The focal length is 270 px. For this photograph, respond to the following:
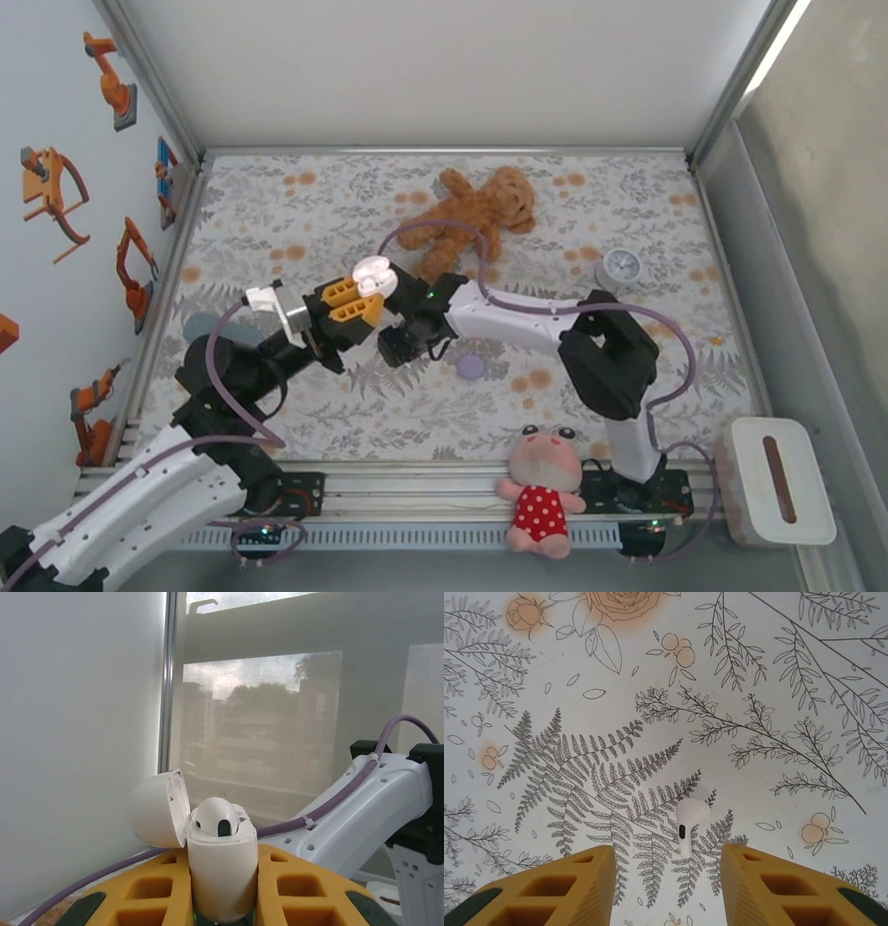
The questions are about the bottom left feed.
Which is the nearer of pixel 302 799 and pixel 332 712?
pixel 332 712

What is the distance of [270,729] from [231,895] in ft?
2.713

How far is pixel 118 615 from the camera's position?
2.637 ft

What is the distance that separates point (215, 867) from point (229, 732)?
0.875 m

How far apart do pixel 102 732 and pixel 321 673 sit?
0.663 m

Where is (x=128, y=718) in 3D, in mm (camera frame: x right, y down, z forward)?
(-293, -131, 877)

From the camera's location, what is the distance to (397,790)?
225mm

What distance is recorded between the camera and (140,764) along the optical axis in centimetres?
94.7

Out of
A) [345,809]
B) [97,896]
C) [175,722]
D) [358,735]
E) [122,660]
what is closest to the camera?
[97,896]

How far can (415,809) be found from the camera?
0.236 meters

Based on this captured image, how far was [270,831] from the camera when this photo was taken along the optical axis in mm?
226

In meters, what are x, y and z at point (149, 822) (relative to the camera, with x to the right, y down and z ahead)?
(-0.020, 0.018, 0.080)

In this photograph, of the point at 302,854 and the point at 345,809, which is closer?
the point at 302,854

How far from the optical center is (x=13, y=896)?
0.638 m

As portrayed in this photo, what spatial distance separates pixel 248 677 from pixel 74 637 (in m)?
0.512

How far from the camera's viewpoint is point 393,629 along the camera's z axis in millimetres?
709

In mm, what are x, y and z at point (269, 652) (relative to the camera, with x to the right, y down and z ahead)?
(160, -335, 861)

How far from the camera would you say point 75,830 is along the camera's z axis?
0.758m

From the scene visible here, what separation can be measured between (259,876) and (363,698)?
803mm

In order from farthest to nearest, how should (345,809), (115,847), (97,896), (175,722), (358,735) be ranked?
(175,722), (115,847), (358,735), (345,809), (97,896)

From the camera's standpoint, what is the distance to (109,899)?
62 mm

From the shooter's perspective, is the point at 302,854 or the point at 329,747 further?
the point at 329,747

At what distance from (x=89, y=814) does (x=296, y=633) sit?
0.816m
